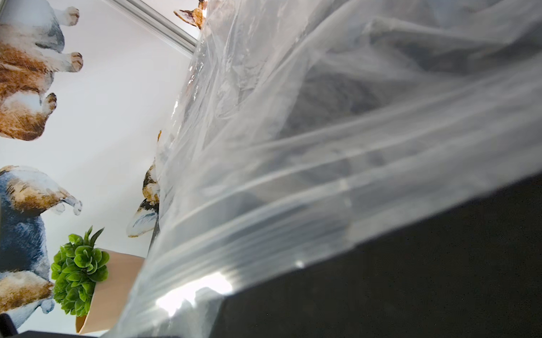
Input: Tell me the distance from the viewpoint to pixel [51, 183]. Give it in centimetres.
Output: 49.7 centimetres
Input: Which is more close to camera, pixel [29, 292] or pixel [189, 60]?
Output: pixel [29, 292]
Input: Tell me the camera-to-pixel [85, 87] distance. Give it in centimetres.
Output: 54.4 centimetres
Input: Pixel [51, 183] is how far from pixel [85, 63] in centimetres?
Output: 28.0 centimetres
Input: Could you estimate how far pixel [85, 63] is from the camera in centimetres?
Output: 54.5 centimetres
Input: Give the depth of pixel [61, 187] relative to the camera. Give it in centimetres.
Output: 51.0 centimetres
